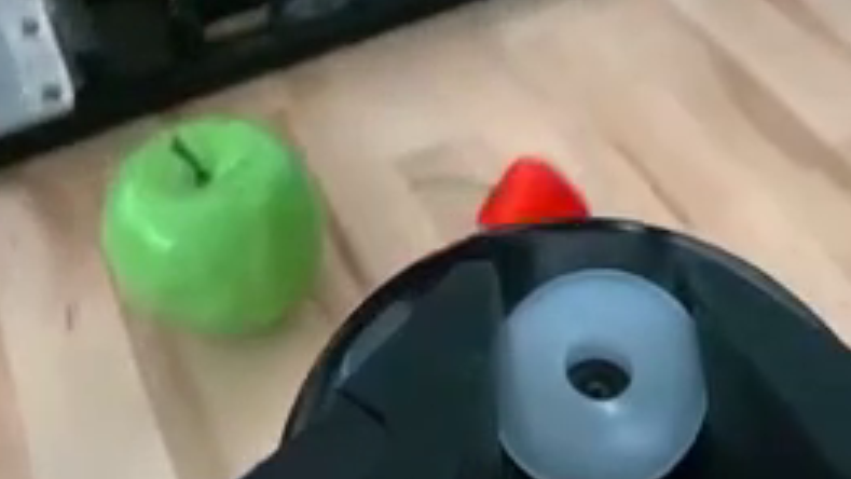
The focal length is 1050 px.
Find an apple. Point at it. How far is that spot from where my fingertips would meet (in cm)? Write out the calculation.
Where the fingertips would meet: at (594, 299), depth ~ 11.0 cm
Apple: at (211, 218), depth ~ 36.9 cm
Forward = object depth - fingertip depth = 36.9 - 11.0 = 25.9 cm
Right of the fingertips ~ -11.1 cm
Down from the fingertips ~ 1.7 cm
Total distance = sqrt(forward**2 + right**2 + down**2) = sqrt(25.9**2 + (-11.1)**2 + 1.7**2) = 28.2 cm
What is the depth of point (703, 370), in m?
0.09
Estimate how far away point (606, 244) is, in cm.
12.2
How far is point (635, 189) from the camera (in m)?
0.46
